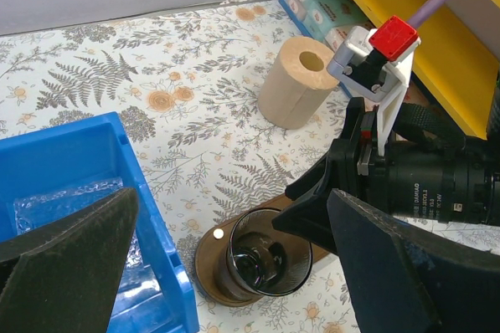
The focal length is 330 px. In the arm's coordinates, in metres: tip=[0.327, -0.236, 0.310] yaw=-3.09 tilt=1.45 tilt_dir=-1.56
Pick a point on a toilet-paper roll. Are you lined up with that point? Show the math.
Toilet-paper roll: at (297, 84)
Going straight down, the gripper lands at: (176, 279)
Offset right in the picture ~ 0.143 m
Offset up in the picture ~ 0.274 m
Picture right, in the arm's axes = (cos(yaw), sin(yaw)) = (cos(-3.09), sin(-3.09)) = (-0.999, -0.052)
Picture up, in the arm's axes = (-sin(yaw), cos(yaw)) = (0.052, -0.999)
Move = offset right * picture right + offset up * picture up = 0.143 * (-0.999, -0.052) + 0.274 * (0.052, -0.999) = (-0.129, -0.281) m
Goal = tip + move = (0.327, -0.236) + (-0.129, -0.281) = (0.198, -0.517) m
Distance to move = sqrt((-0.129)**2 + (-0.281)**2) = 0.309 m
Lined up (within 0.02 m)? 0.309 >= 0.02, so no
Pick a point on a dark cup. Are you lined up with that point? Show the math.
Dark cup: at (265, 261)
Going straight down, the gripper lands at: (176, 279)
Offset right in the picture ~ 0.099 m
Offset up in the picture ~ 0.031 m
Picture right, in the arm's axes = (cos(yaw), sin(yaw)) = (cos(-3.09), sin(-3.09)) = (-0.999, -0.052)
Picture up, in the arm's axes = (-sin(yaw), cos(yaw)) = (0.052, -0.999)
Move = offset right * picture right + offset up * picture up = 0.099 * (-0.999, -0.052) + 0.031 * (0.052, -0.999) = (-0.097, -0.036) m
Goal = tip + move = (0.327, -0.236) + (-0.097, -0.036) = (0.230, -0.272) m
Distance to move = sqrt((-0.097)**2 + (-0.036)**2) = 0.103 m
Lined up (within 0.02 m)? 0.103 >= 0.02, so no
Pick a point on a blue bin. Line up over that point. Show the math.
Blue bin: at (84, 152)
Going straight down, the gripper lands at: (176, 279)
Offset right in the picture ~ -0.112 m
Offset up in the picture ~ 0.135 m
Picture right, in the arm's axes = (cos(yaw), sin(yaw)) = (cos(-3.09), sin(-3.09)) = (-0.999, -0.052)
Picture up, in the arm's axes = (-sin(yaw), cos(yaw)) = (0.052, -0.999)
Move = offset right * picture right + offset up * picture up = -0.112 * (-0.999, -0.052) + 0.135 * (0.052, -0.999) = (0.119, -0.129) m
Goal = tip + move = (0.327, -0.236) + (0.119, -0.129) = (0.446, -0.365) m
Distance to move = sqrt(0.119**2 + (-0.129)**2) = 0.176 m
Lined up before the move (within 0.02 m)? 0.176 >= 0.02, so no
